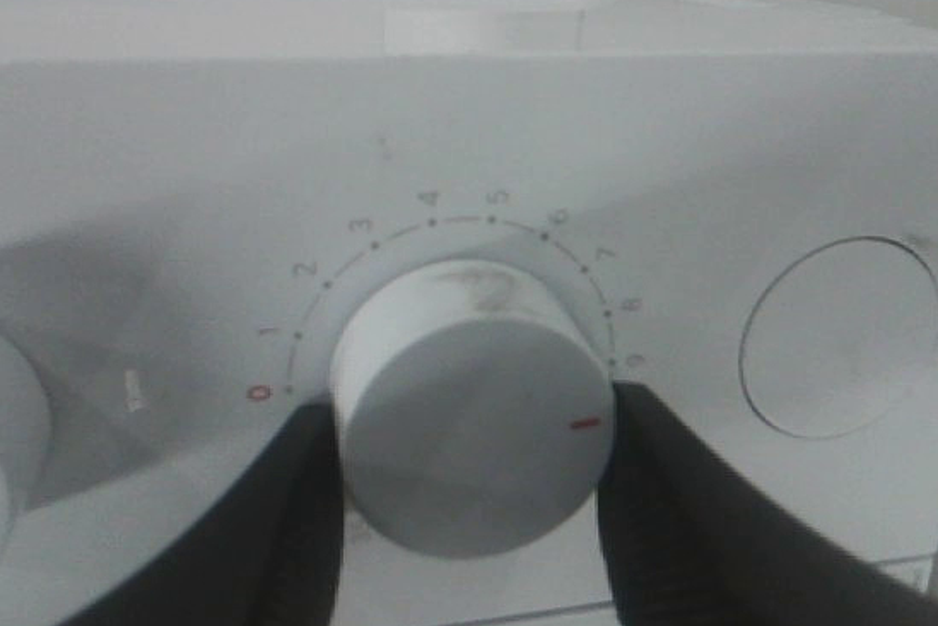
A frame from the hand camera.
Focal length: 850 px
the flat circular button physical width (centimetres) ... 3.4
